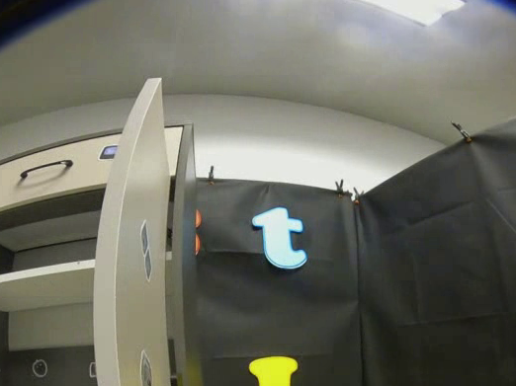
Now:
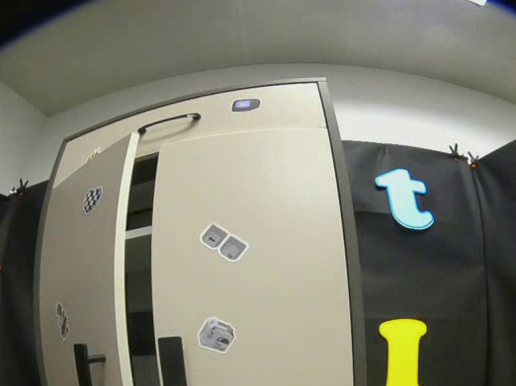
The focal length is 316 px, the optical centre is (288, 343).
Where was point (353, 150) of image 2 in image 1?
[237, 189]
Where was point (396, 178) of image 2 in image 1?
[274, 217]
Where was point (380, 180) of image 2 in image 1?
[256, 219]
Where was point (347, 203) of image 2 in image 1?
[176, 252]
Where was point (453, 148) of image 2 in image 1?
[338, 184]
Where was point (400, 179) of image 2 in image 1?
[278, 218]
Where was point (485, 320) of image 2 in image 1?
[360, 353]
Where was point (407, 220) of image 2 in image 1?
[279, 260]
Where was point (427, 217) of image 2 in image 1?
[300, 256]
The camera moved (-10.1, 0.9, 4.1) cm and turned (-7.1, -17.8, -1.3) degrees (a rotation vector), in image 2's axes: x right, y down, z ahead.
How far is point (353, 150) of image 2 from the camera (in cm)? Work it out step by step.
Same point in image 1: (237, 189)
Lens distortion: too large to triangulate
Estimated depth ≈ 95.4 cm
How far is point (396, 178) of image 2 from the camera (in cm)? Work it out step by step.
Same point in image 1: (274, 217)
Lens distortion: too large to triangulate
Estimated depth ≈ 96.5 cm
